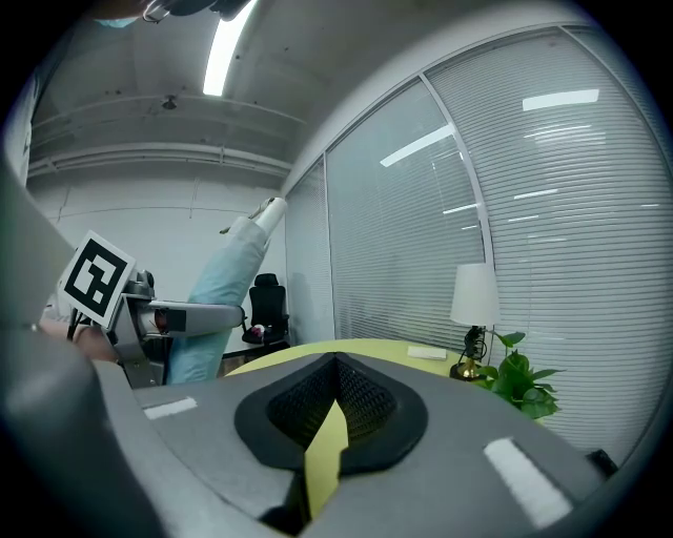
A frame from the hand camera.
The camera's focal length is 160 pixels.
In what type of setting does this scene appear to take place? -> An indoor office or workspace
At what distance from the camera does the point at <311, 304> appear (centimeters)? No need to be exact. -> 166
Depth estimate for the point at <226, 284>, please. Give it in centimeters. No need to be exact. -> 17
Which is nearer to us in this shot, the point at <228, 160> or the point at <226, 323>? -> point at <226, 323>
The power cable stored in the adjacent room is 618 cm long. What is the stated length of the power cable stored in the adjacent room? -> The stated length of the power cable is 618 cm.
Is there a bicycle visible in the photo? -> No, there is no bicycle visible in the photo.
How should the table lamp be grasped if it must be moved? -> By its base, not the shade
